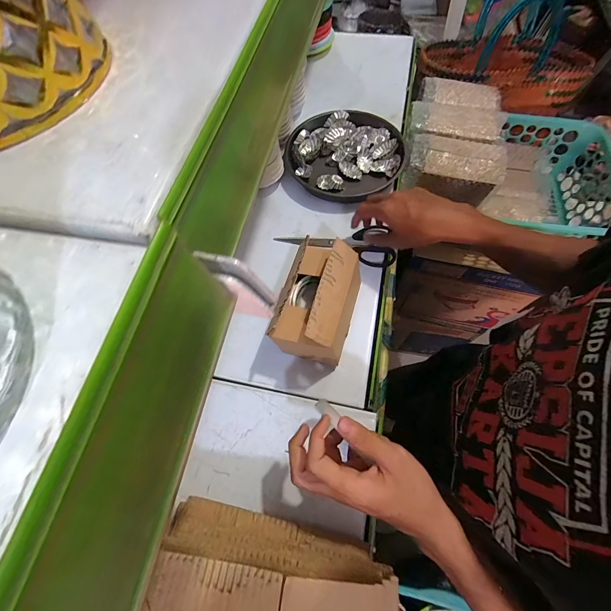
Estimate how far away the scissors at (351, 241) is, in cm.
50.5
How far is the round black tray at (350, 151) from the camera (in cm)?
57.6
